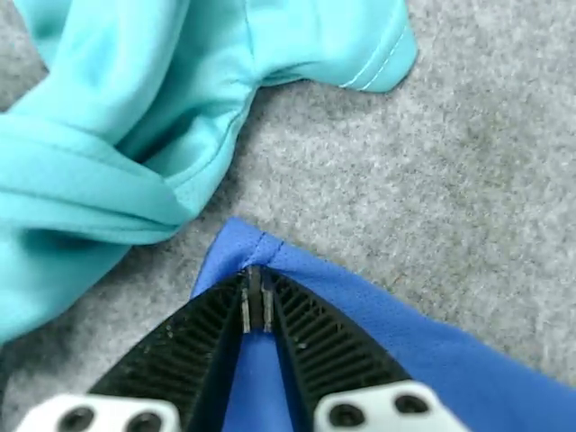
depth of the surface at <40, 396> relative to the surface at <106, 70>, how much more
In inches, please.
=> 1.4 in.
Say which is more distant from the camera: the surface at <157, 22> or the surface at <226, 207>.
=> The surface at <226, 207>.
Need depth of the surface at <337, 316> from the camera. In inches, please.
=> 4.0 in.
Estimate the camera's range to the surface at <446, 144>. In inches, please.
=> 5.3 in.
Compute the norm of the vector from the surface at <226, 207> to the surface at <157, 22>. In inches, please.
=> 2.2 in.
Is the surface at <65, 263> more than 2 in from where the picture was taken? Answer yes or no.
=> Yes.
